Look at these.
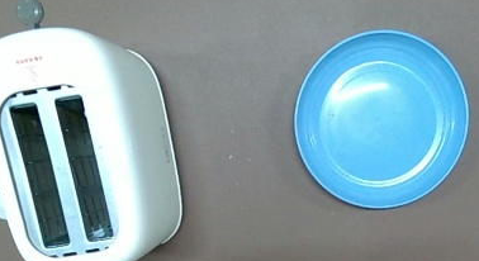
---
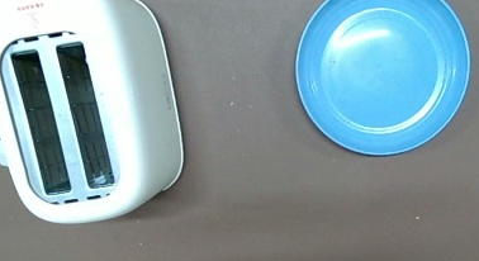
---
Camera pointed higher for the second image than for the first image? No
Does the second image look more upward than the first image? No
